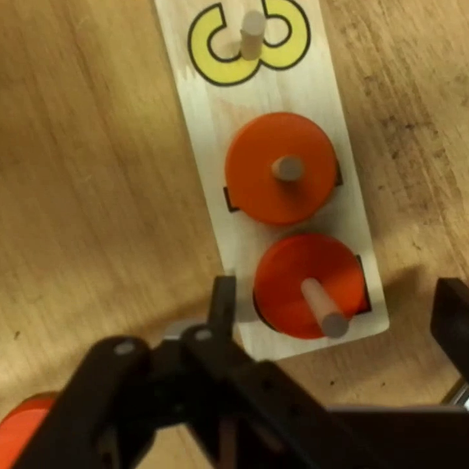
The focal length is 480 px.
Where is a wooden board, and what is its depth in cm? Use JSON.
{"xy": [235, 88], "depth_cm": 16.6}
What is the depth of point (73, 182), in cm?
17.1
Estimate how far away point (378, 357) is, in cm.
18.6
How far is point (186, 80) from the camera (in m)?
0.165
